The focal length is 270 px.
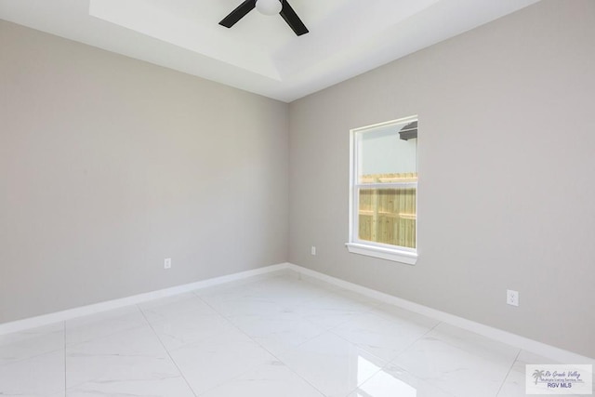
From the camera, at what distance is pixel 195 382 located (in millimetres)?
1685

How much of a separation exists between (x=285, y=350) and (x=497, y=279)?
175 cm

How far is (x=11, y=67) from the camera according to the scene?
7.38ft

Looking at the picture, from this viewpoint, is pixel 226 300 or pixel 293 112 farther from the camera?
pixel 293 112

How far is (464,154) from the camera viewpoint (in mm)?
2355

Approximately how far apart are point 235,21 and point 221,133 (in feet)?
4.53

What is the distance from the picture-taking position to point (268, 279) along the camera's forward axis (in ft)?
12.3

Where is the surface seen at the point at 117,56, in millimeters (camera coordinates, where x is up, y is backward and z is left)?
(1422, -2734, 1799)

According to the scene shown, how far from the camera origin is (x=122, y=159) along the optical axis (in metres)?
2.79

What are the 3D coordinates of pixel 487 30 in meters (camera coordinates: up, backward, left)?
(1.35, -2.20, -1.53)

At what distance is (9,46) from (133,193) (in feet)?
4.88

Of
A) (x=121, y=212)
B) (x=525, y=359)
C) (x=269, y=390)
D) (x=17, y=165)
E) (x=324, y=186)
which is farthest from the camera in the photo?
(x=324, y=186)

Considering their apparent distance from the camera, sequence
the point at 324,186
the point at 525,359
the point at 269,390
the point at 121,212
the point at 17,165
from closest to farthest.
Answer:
the point at 269,390, the point at 525,359, the point at 17,165, the point at 121,212, the point at 324,186

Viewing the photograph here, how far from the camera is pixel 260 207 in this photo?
3.94m

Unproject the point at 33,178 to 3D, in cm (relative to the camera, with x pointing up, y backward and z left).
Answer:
(17, -235, 227)

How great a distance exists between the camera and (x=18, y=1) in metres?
2.01

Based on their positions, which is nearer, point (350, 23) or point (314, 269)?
point (350, 23)

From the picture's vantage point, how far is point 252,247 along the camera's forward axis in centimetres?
384

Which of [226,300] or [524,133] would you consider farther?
[226,300]

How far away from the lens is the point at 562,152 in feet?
6.18

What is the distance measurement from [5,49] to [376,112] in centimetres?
336

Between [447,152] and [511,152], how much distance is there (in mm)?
468

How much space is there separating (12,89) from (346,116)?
3.15 meters
